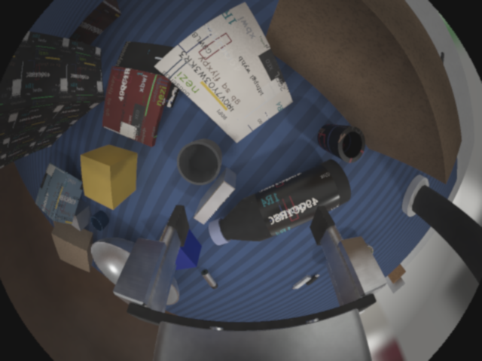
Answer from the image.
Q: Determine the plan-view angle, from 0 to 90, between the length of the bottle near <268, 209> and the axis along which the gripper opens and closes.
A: About 27°.
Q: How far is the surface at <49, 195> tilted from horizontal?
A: About 43°.
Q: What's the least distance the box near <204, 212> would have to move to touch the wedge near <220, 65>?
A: About 29 millimetres.
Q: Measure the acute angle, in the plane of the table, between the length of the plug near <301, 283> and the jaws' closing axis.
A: About 61°.
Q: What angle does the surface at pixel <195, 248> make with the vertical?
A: About 0°.
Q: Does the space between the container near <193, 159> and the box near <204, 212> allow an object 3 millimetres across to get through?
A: Yes.
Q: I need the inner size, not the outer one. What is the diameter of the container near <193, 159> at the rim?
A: About 38 millimetres.
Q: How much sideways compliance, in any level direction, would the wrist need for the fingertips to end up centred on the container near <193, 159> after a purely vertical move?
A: About 55 millimetres.
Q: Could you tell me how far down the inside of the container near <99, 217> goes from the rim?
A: About 17 millimetres.
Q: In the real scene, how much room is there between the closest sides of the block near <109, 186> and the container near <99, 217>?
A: About 72 millimetres.
